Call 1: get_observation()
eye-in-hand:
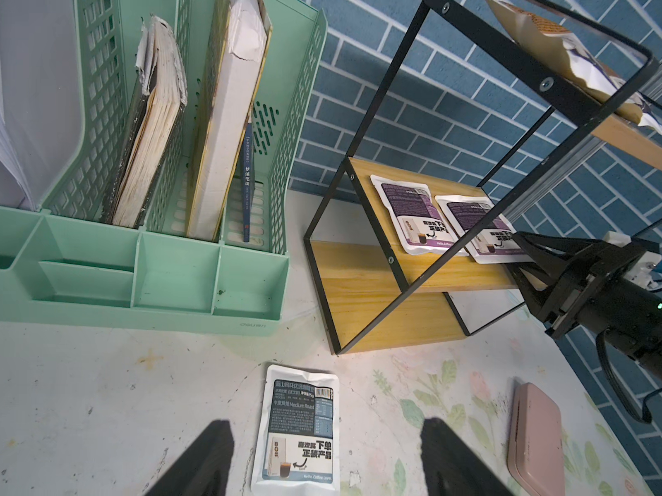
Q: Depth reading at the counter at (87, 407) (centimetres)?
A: 25.2
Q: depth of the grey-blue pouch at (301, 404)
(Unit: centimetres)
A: 32.6
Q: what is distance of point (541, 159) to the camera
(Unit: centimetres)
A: 71.5
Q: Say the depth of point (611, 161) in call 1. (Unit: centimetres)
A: 64.0
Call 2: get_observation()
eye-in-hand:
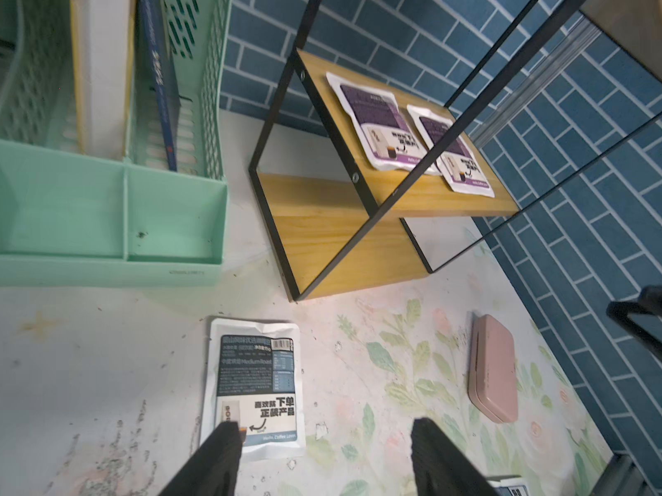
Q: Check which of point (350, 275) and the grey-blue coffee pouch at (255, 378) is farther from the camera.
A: point (350, 275)
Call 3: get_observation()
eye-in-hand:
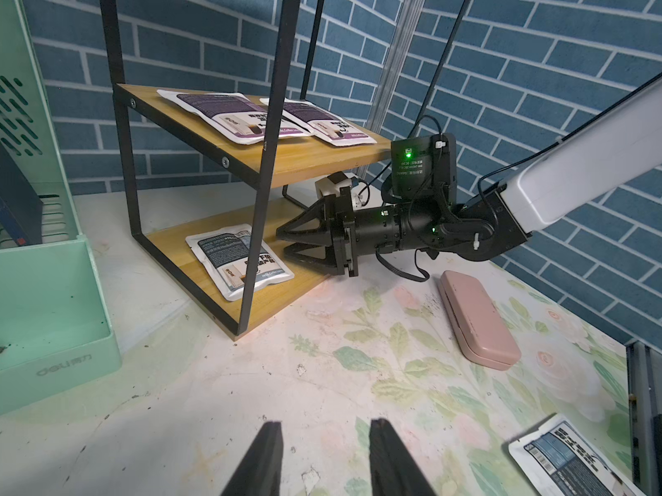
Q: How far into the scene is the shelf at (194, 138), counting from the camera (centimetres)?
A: 21.8
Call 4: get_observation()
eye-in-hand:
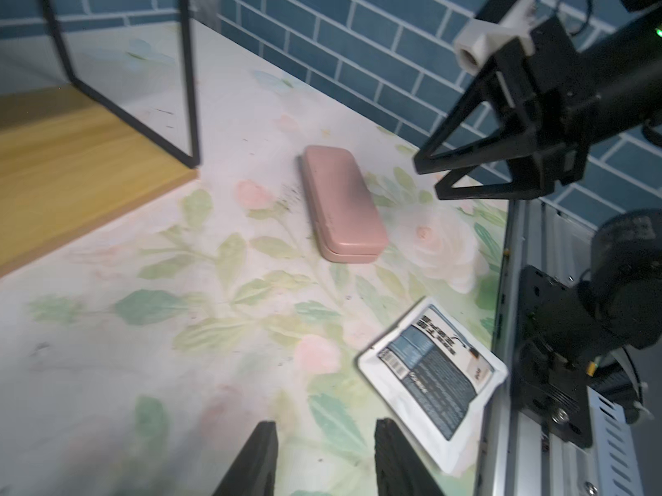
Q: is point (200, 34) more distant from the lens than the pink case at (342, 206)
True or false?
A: true
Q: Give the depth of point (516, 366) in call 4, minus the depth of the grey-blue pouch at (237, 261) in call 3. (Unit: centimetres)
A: -8.4
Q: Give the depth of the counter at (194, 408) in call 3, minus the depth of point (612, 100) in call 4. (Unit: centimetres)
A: 5.7
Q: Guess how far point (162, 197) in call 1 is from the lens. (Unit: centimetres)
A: 37.5
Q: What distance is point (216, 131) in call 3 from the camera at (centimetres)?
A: 23.3
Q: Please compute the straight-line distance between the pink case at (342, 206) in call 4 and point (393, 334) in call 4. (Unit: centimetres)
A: 13.3
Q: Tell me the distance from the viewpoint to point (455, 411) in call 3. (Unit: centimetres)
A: 29.7
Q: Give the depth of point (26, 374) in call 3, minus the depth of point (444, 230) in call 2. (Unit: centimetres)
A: -46.1
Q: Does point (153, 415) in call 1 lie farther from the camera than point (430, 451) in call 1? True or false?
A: true
